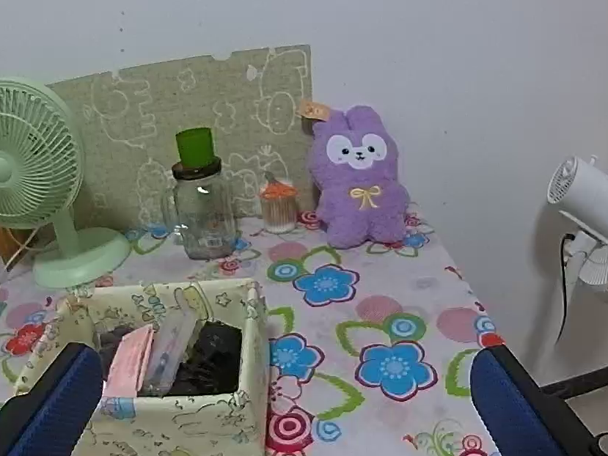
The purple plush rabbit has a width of 12 centimetres.
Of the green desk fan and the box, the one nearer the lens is the box.
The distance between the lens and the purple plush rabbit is 65 centimetres.
